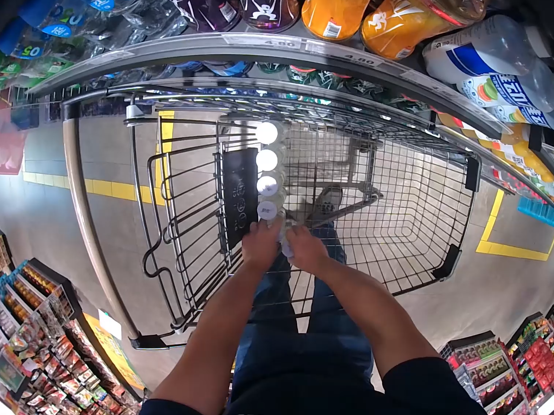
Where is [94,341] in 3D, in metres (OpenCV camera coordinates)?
(-2.666, 1.911, 2.010)

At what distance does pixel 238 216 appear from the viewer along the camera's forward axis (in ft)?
1.725

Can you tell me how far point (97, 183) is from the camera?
110.3cm

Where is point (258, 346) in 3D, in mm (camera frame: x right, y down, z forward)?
(-44, 319, 447)

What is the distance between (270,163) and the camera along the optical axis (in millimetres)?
512

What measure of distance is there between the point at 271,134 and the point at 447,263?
21.40 inches

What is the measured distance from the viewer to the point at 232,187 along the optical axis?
1.591 ft

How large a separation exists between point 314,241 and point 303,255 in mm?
50

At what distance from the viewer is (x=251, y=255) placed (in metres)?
0.504

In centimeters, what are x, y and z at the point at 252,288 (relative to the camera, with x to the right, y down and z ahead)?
(-5.0, 16.5, 44.0)

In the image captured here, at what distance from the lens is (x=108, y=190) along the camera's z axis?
46.33 inches

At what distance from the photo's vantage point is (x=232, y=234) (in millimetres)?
513

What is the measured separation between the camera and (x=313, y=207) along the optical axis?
1.243m

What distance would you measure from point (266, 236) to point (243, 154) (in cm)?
20.5

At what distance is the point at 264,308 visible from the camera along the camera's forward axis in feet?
2.259

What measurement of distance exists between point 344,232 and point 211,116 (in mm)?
972
